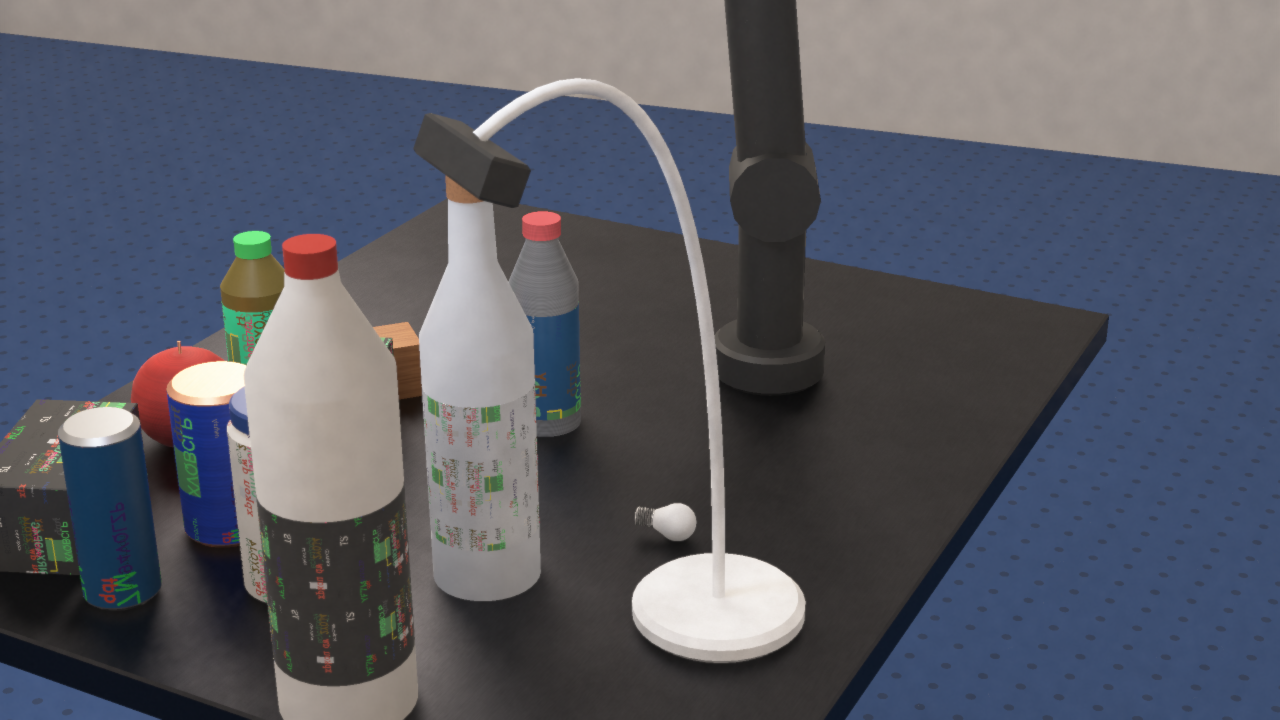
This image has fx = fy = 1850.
Taking depth into account, the can at (110,508) and the bulb at (668,520) are 1.3 feet apart.
The distance from the bottle at (479,417) to the spot at (252,578) is 0.7 feet.
From the viewpoint of this photo, the can at (110,508) is 4.0 feet away.
